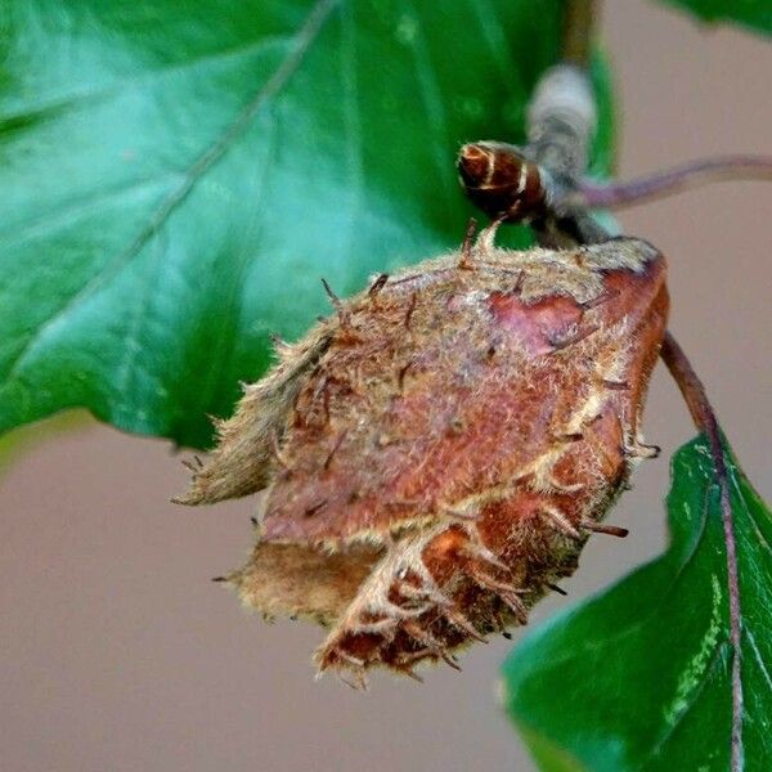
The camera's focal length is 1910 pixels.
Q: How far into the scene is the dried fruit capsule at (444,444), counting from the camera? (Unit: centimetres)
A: 8 cm
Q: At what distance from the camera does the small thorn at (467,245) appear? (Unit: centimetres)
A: 8 cm
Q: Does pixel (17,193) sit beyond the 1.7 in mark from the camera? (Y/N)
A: Y
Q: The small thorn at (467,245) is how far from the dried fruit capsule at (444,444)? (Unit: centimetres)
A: 1 cm
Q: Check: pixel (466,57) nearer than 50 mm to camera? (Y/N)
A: N
